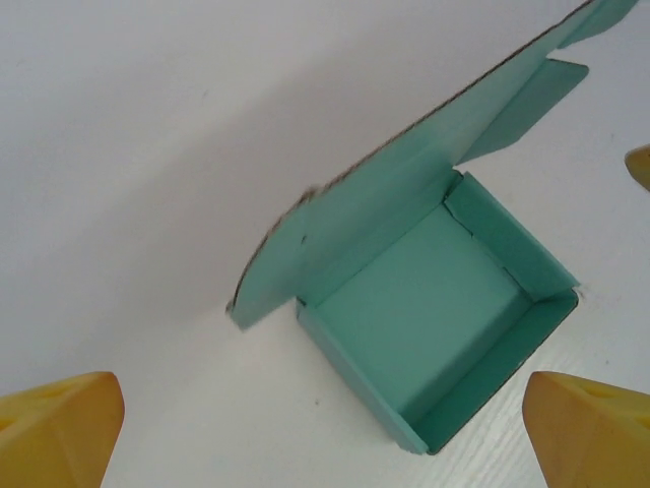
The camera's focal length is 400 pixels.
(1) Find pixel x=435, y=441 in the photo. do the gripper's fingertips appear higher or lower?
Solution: In the photo, the gripper's fingertips appear higher than pixel x=435, y=441.
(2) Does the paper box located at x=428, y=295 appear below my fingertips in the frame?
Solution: No.
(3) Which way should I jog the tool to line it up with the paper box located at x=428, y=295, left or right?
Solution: It's right for the paper box.
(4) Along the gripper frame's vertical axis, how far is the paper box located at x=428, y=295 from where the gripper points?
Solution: It's 84 millimeters down.
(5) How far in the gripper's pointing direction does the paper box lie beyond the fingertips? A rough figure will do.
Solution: Around 168 millimeters forward.
